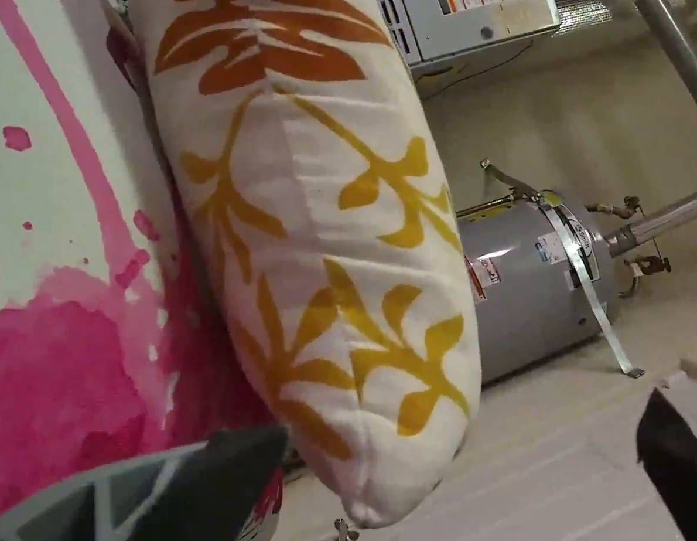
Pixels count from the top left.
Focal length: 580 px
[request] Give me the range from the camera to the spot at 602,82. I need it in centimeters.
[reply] 249.3 cm.
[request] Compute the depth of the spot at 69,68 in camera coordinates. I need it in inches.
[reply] 8.0 in.
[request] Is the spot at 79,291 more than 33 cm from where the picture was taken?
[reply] No.
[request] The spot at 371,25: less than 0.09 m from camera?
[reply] No.
